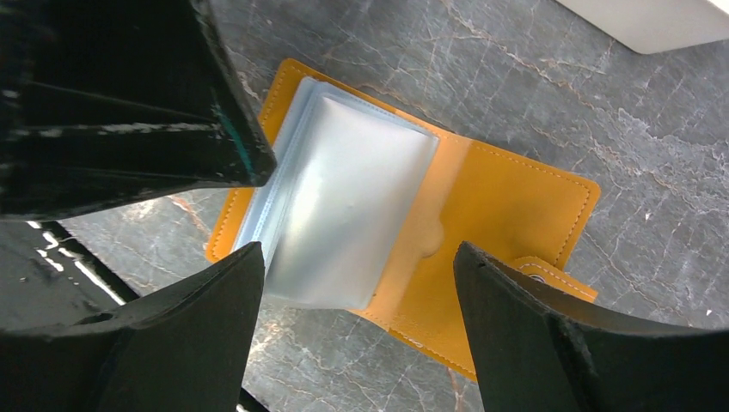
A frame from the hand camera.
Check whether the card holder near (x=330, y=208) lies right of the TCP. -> no
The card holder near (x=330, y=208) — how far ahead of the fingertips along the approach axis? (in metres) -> It's 0.029 metres.
